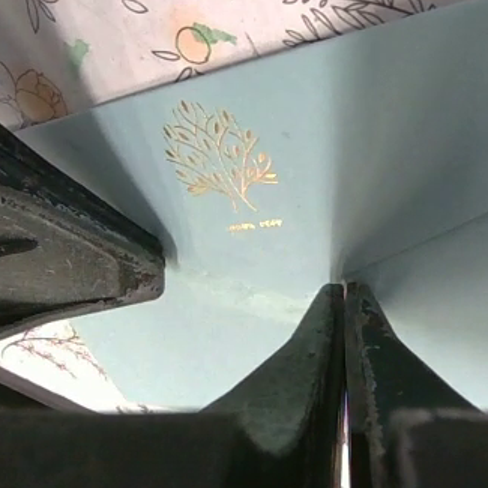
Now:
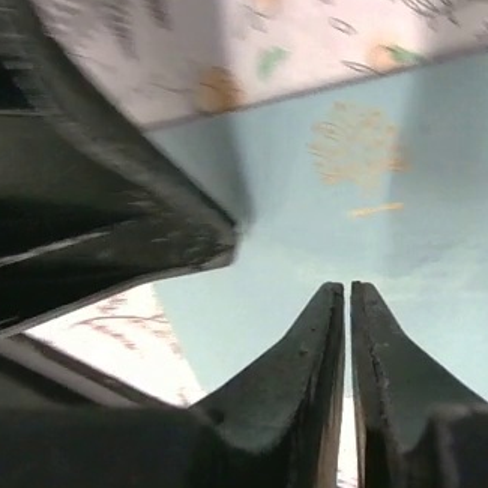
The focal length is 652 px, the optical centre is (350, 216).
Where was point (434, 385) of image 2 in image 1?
on the gripper
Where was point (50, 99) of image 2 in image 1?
moved
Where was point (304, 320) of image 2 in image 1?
on the gripper
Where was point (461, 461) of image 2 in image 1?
on the gripper
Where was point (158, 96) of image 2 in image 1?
out of view
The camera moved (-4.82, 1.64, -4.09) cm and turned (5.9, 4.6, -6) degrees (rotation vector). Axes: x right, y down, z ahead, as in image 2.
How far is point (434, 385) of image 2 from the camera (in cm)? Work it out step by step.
Same point in image 1: it moves with the camera, so can't triangulate
Depth by eye ≈ 8.6 cm
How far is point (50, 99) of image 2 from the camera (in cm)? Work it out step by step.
Same point in image 1: it moved, so can't triangulate
Depth by eye ≈ 13.1 cm
